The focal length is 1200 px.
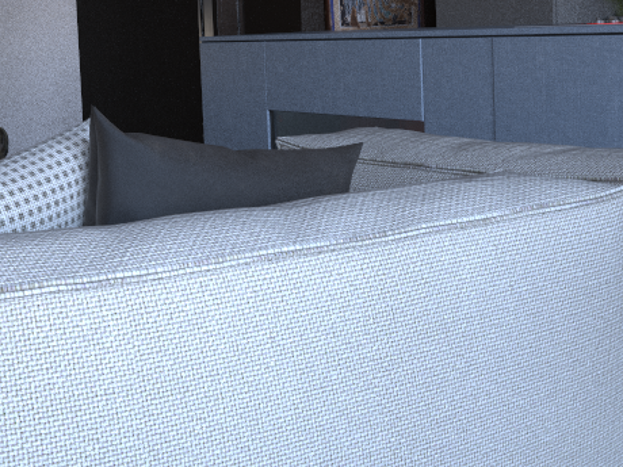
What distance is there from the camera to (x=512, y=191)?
158 centimetres

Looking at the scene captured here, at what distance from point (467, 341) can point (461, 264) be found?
9 cm

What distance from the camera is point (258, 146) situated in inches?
173

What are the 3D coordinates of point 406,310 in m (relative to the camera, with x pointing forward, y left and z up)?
(1.41, -0.11, -0.09)

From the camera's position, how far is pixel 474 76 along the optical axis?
11.1 feet

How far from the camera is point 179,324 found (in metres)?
1.25

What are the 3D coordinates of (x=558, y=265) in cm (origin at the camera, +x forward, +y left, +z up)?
(155, -31, -4)

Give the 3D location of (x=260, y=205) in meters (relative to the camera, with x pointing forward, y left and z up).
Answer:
(1.65, 0.07, 0.04)

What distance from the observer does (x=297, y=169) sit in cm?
170

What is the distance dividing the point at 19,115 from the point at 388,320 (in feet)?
17.8

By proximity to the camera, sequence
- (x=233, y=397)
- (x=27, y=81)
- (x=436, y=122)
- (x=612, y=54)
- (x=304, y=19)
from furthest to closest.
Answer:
(x=304, y=19), (x=27, y=81), (x=436, y=122), (x=612, y=54), (x=233, y=397)

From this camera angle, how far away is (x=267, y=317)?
1310mm

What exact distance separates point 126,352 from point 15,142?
18.1 feet

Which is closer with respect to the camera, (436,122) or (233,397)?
(233,397)

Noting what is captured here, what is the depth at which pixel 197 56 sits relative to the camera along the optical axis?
28.2 feet

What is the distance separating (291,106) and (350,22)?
11.6 feet

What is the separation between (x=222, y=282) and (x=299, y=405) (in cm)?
16

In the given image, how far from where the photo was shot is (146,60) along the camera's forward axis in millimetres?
9283

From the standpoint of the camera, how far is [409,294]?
4.63 feet

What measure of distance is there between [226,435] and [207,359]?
0.08 meters

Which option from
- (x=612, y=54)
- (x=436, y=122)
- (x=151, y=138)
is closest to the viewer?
(x=151, y=138)

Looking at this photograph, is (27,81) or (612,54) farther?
(27,81)

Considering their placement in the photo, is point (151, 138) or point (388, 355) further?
point (151, 138)
